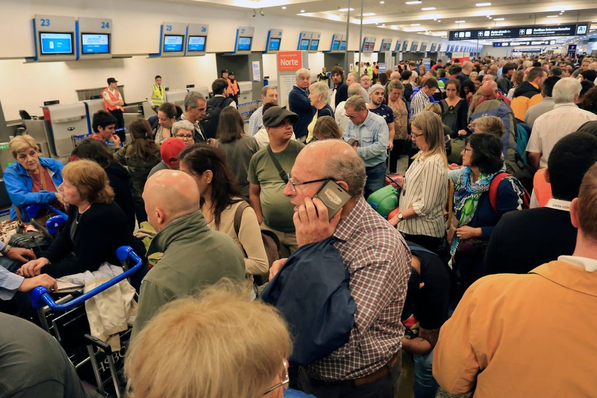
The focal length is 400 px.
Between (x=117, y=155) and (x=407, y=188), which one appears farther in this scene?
(x=117, y=155)

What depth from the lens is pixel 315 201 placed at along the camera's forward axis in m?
1.51

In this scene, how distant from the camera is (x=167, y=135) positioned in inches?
212

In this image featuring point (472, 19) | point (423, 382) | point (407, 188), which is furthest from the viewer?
point (472, 19)

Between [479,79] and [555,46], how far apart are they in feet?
141

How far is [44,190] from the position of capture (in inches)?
151

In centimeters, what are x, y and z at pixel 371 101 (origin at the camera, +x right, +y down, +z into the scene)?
(104, -140, 586)

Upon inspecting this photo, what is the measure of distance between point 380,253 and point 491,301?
41 cm

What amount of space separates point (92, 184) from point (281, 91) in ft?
20.3

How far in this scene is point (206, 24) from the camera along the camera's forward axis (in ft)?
43.6

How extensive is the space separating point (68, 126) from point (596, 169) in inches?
295

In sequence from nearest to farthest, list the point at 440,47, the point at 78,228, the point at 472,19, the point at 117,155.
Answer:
the point at 78,228
the point at 117,155
the point at 472,19
the point at 440,47

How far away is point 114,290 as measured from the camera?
232cm

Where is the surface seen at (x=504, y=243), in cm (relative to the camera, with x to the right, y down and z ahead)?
(95, 21, 187)

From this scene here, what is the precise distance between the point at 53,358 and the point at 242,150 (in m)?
2.85

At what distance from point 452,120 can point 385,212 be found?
322cm

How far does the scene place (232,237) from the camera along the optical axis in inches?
97.1

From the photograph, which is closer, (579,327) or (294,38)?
(579,327)

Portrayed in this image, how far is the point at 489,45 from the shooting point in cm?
4486

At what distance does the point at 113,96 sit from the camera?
31.6 feet

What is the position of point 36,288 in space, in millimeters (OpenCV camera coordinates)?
(-1351, 463, 2056)

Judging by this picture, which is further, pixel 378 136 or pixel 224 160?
pixel 378 136

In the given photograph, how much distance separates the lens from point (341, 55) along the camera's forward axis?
22.7 metres
